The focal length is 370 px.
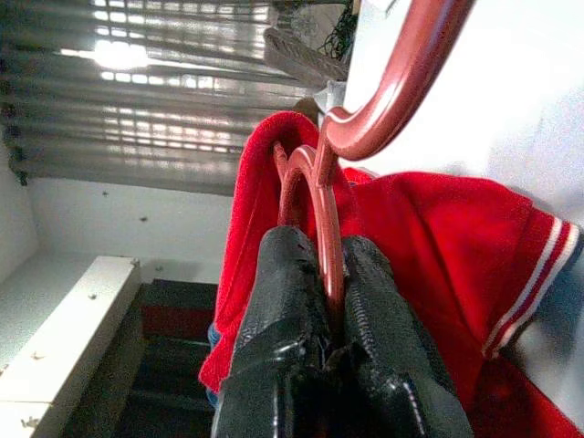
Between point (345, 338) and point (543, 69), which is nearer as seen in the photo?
point (345, 338)

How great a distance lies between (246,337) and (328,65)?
113.7cm

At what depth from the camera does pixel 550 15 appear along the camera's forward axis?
0.511 feet

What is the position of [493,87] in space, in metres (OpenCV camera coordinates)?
(0.107, -0.069, 0.193)

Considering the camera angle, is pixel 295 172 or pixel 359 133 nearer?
pixel 359 133

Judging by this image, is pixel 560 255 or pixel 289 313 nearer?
pixel 289 313

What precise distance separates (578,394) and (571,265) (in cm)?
4.6

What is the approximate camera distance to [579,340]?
0.430 ft

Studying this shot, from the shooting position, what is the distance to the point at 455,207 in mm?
153

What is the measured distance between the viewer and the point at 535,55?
0.164 m

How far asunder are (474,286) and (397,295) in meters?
0.090

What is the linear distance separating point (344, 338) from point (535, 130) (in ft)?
0.489

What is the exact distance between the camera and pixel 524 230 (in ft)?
0.461

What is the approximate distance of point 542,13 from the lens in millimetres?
161

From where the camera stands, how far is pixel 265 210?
0.134 m

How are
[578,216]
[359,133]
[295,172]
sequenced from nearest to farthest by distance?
[359,133] < [295,172] < [578,216]

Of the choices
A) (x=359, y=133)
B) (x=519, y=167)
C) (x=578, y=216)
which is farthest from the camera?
(x=519, y=167)

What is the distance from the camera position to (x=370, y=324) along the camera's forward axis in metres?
0.061

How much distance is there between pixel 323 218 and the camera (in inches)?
2.96

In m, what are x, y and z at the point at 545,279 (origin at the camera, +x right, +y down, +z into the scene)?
(0.097, 0.024, 0.139)

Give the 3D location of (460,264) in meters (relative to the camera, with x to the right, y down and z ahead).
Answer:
(0.066, 0.018, 0.143)

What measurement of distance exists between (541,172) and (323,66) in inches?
40.60
